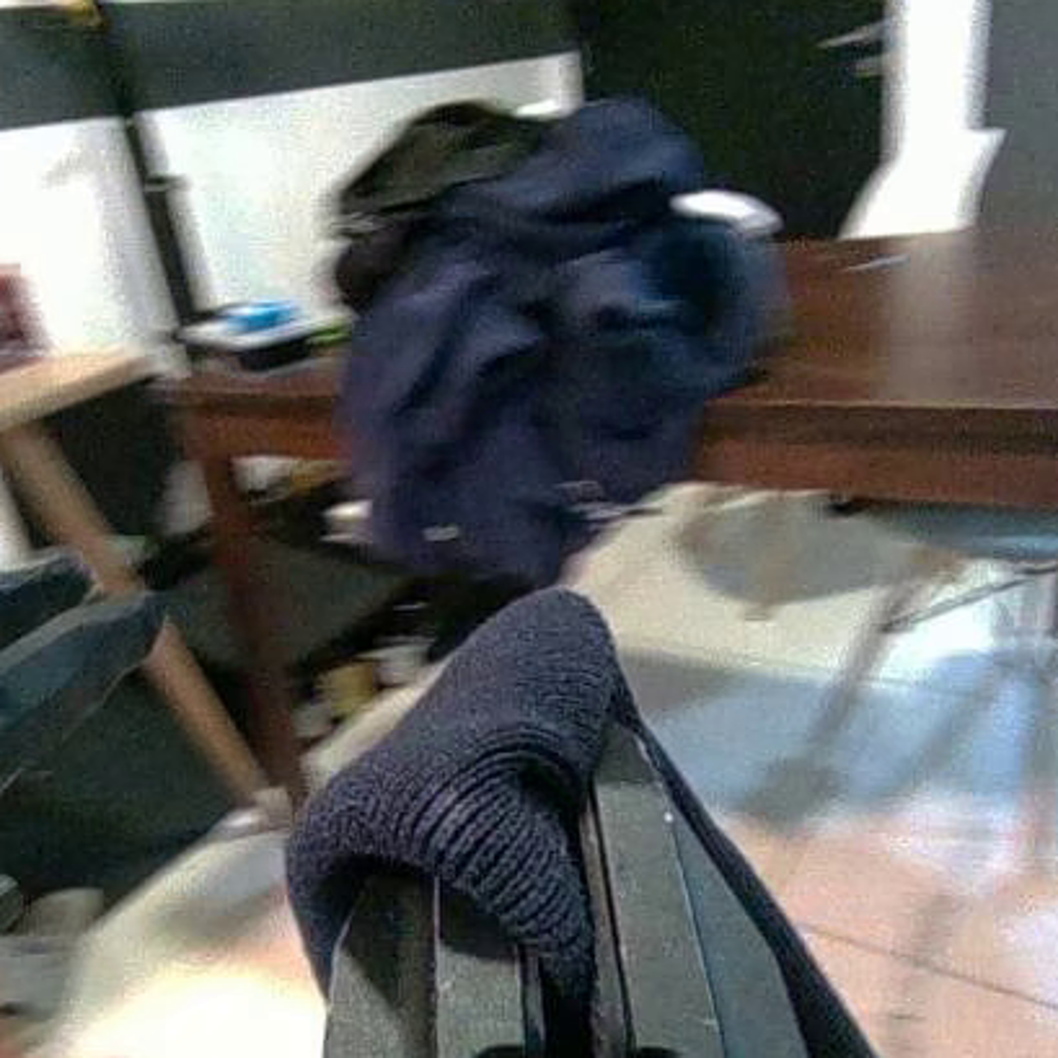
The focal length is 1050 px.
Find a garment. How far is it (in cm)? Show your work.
Pixel: (560, 322)
Endpoints: (368, 498), (693, 221)
Apparent size = sqrt((693 - 368)**2 + (498 - 221)**2) = 427 px
Physical size ~ 28.5 cm
Distance from the camera = focal length * physical size / apparent size = 1050 * 28.5 / 427 = 70.1 cm
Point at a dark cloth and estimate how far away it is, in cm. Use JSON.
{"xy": [469, 798], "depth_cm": 7.4}
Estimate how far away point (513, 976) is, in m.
0.07
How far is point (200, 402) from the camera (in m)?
0.97
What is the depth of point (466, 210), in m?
0.69
